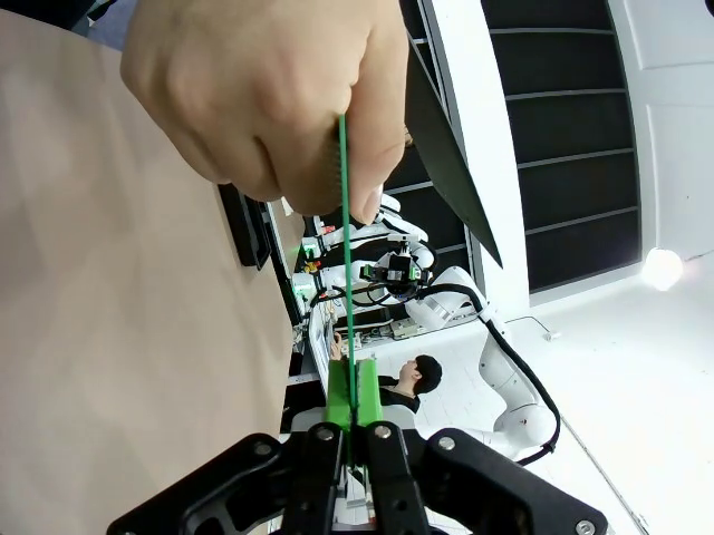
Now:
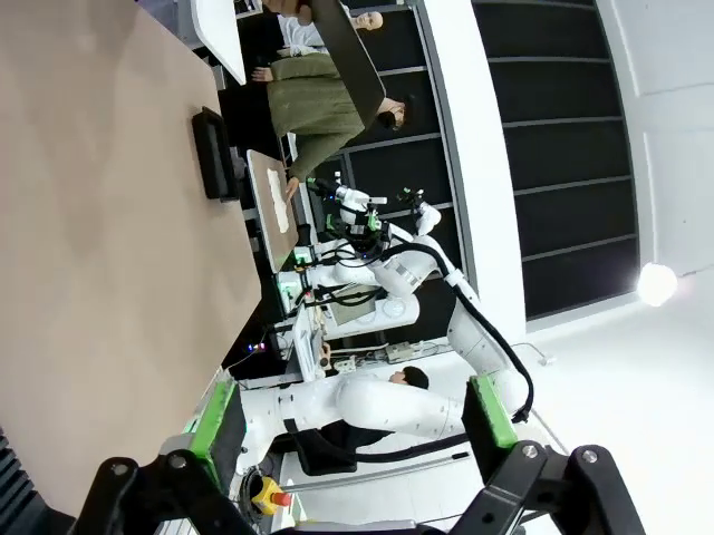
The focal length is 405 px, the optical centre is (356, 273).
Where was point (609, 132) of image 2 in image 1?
[612, 104]
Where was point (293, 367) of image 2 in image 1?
[309, 365]
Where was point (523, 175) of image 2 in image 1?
[527, 148]
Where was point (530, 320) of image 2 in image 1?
[533, 293]
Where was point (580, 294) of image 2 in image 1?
[583, 267]
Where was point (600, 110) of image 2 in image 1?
[603, 82]
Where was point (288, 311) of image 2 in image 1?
[303, 313]
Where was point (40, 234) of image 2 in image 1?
[125, 468]
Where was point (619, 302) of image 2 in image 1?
[621, 275]
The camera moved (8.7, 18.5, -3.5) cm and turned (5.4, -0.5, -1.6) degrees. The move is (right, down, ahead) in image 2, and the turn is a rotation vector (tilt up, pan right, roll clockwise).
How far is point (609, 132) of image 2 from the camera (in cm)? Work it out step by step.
Match in image 1: (612, 104)
Lens distortion: too large to triangulate
Depth ≈ 478.0 cm
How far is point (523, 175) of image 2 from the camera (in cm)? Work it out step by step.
Match in image 1: (527, 148)
Lens distortion: too large to triangulate
Depth ≈ 480.7 cm
